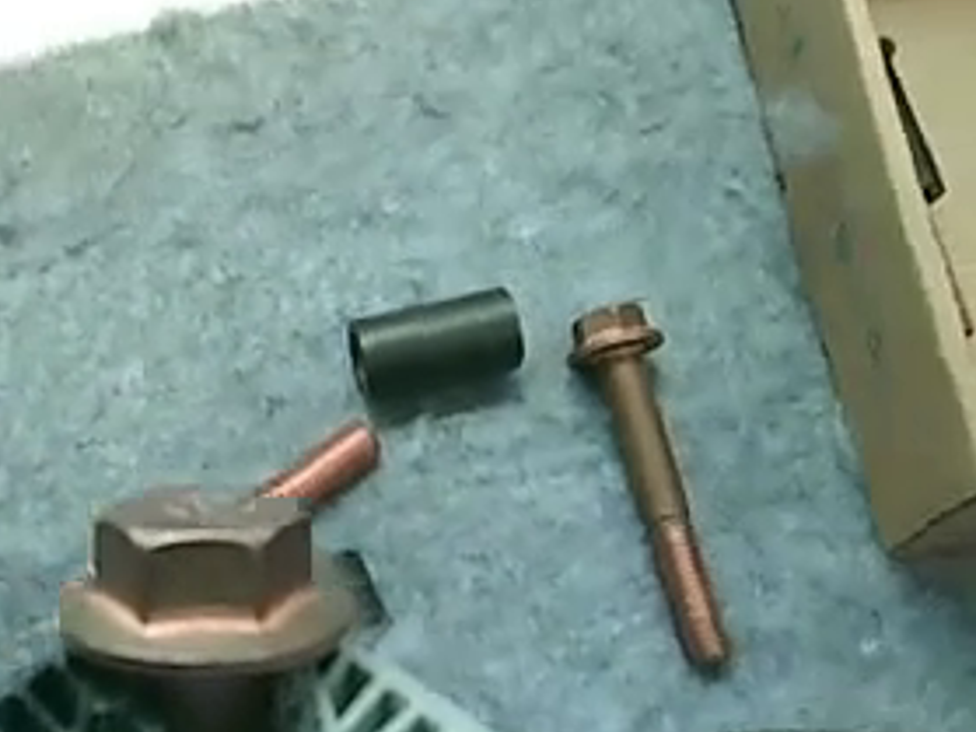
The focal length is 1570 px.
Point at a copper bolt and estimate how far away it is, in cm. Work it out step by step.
Position in the image: (617, 334)
Opposite edges: (608, 306), (679, 641)
Apparent size = √((679 - 608)² + (641 - 306)²) = 342 px
True size ≈ 7.1 cm
Depth = focal length · true size / apparent size = 1570 · 7.1 / 342 = 32.6 cm
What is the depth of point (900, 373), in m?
0.313
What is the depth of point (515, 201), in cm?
35.6
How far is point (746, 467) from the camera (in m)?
0.334
